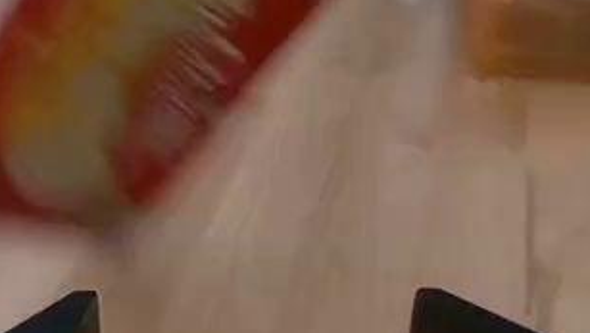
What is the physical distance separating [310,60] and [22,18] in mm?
258

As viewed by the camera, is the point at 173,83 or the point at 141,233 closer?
the point at 173,83

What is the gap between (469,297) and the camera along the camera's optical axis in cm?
26.9

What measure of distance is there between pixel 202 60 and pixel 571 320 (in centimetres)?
18.1

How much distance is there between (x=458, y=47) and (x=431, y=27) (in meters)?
0.030

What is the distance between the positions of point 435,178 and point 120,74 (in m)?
0.190

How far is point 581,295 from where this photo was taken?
27.3 centimetres

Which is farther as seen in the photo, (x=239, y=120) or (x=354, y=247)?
(x=239, y=120)

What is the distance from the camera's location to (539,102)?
38.5cm

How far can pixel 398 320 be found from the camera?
25.7 cm

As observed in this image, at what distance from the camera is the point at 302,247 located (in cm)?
28.5

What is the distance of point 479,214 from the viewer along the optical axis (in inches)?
12.15

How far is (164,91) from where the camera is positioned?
7.59 inches

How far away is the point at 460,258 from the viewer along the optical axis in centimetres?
28.5

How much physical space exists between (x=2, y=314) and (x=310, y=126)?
194 mm

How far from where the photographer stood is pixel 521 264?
0.936 feet

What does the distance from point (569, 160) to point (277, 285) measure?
6.83 inches

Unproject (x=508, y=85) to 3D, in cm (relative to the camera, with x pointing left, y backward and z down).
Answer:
(-12.5, -39.9, -4.7)

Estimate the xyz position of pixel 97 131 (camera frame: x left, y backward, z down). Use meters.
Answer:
(0.063, -0.191, -0.011)

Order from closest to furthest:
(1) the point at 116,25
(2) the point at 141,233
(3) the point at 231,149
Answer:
(1) the point at 116,25 → (2) the point at 141,233 → (3) the point at 231,149

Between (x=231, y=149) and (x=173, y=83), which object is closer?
(x=173, y=83)

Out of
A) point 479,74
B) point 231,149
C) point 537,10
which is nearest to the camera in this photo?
point 231,149

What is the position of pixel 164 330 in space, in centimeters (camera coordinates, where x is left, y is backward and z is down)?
(5.3, -24.6, 6.7)
